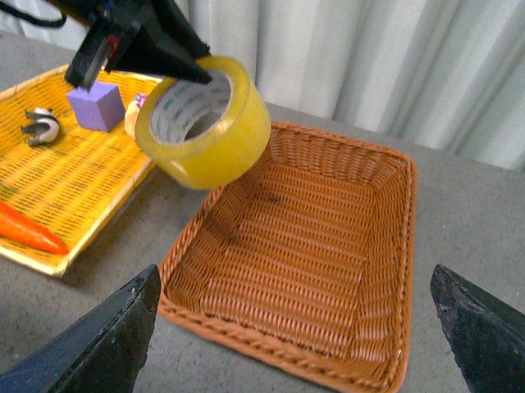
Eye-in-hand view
What's the remaining forward stroke to the tape at (205, 133)?
[A] 7 in [B] 14 in
-> [A]
Suppose you drive the end effector forward by 6 in. Would you still come up short of the brown basket at (289, 269)?
[A] No [B] Yes
-> [B]
Measure the sideways offset of the tape at (205, 133) from the jaws.
[A] left by 2 in [B] right by 2 in
-> [A]
In image terms, is the brown basket at (289, 269) left of the end effector?
[A] Yes [B] No
-> [B]
